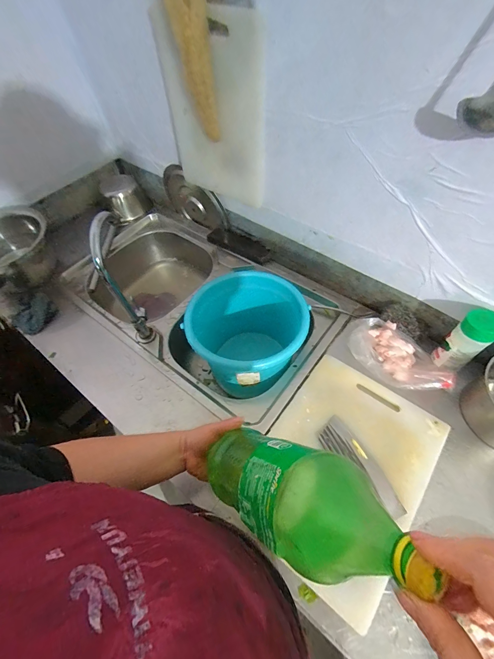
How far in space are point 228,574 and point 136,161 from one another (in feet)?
4.271

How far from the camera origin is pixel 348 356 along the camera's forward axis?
670 millimetres

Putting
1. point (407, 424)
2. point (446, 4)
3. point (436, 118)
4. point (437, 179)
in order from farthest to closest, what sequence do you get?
point (407, 424) > point (437, 179) > point (436, 118) > point (446, 4)

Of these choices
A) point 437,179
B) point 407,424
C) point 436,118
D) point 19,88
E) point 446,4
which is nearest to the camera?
point 446,4

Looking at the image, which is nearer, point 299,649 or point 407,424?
point 299,649

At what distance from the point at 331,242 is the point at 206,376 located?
0.499 meters

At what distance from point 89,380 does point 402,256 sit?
0.762 meters

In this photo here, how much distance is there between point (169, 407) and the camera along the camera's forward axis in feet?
2.188

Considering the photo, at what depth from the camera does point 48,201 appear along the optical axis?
0.945 meters

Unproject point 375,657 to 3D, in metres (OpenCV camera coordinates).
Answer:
(0.188, 0.479, 0.433)

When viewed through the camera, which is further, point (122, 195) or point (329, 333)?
point (122, 195)

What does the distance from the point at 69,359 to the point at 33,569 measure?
69.6 cm

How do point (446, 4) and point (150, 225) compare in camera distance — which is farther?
point (150, 225)

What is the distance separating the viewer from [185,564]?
0.194 m

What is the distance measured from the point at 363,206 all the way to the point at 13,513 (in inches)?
25.90

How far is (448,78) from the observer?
0.391m

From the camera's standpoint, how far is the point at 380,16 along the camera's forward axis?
1.325ft

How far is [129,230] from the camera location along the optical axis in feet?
3.349

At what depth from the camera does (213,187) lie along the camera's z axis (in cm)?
89.9

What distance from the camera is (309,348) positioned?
28.69 inches

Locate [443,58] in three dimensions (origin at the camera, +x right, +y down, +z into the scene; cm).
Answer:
(25.2, -34.8, 38.1)

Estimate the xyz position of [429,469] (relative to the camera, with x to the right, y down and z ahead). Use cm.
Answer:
(33.4, 25.8, 54.4)

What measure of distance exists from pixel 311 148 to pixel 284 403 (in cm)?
52.2
